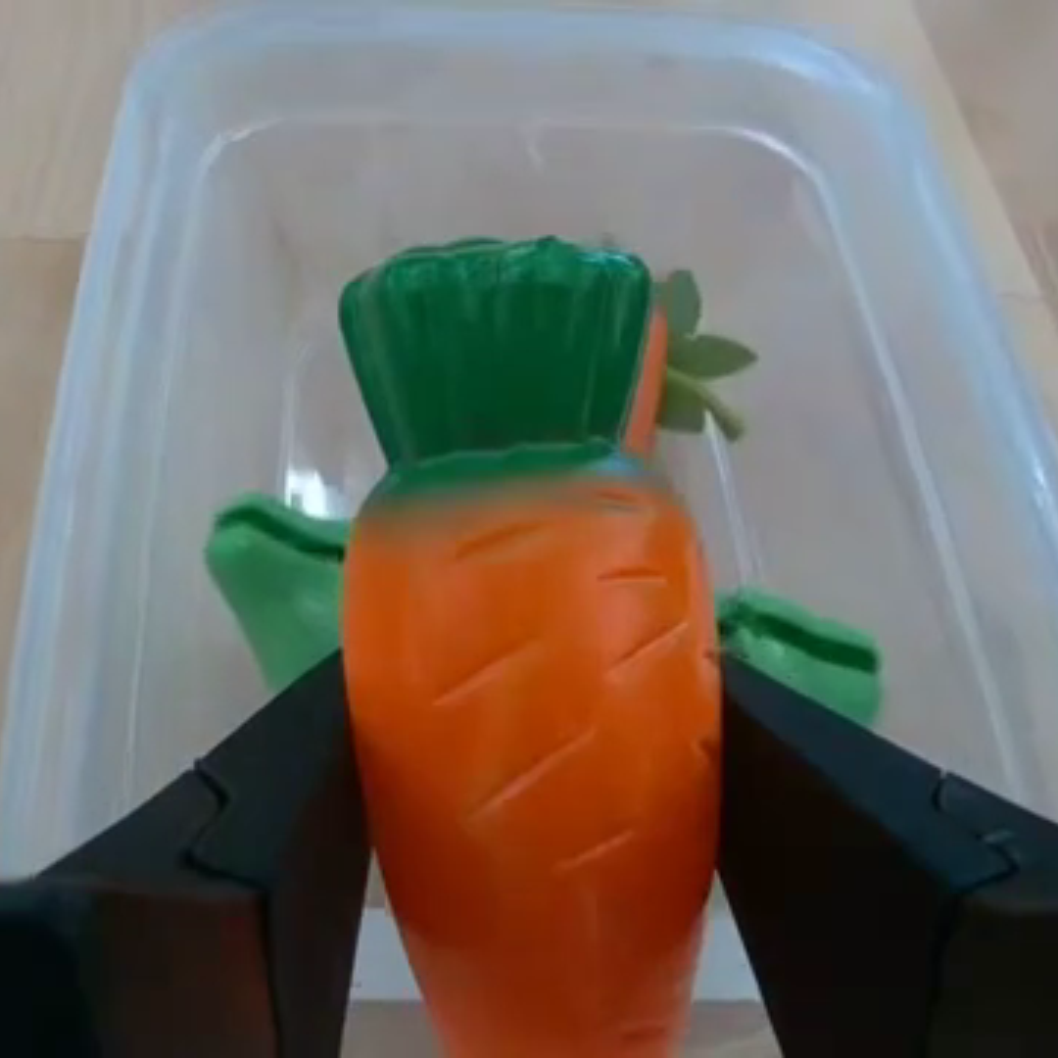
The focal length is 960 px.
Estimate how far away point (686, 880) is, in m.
0.087
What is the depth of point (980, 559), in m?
0.176
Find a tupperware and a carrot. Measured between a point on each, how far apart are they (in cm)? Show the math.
Tupperware: at (342, 133), depth ≈ 16.0 cm
Carrot: at (530, 621), depth ≈ 8.4 cm
Gap across the image ≈ 8.0 cm
Depth gap = 16.0 - 8.4 = 7.6 cm
Total distance = sqrt(gap across the image^2 + depth gap^2) = sqrt(8.0^2 + 7.6^2) = 11.0 cm
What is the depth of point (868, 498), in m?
0.178
